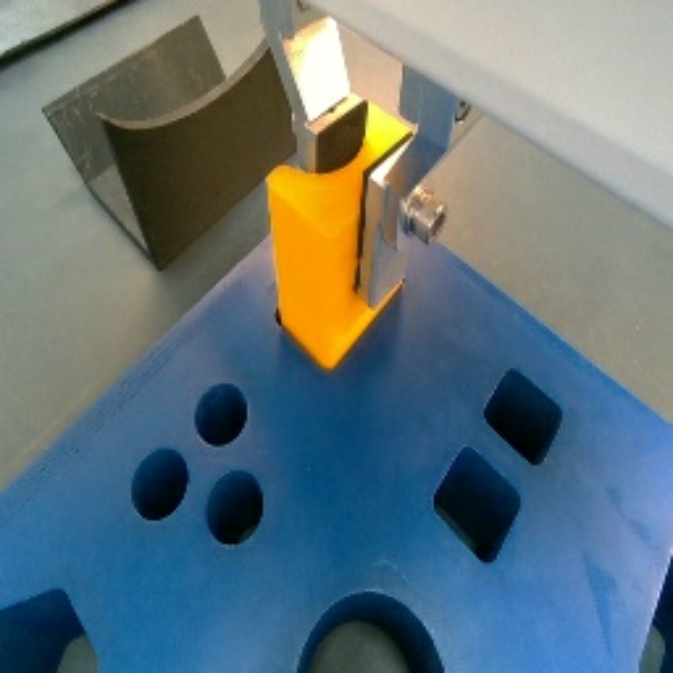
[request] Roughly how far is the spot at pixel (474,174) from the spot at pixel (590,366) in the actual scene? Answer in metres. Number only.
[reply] 0.154
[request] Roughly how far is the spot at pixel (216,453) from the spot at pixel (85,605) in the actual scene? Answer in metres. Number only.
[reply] 0.049
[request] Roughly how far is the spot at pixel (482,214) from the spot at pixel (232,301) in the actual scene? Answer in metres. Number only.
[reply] 0.175
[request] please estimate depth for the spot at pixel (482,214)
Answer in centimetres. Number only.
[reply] 26.4
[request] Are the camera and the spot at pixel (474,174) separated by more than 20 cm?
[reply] Yes
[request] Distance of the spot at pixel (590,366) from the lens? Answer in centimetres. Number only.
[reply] 15.7
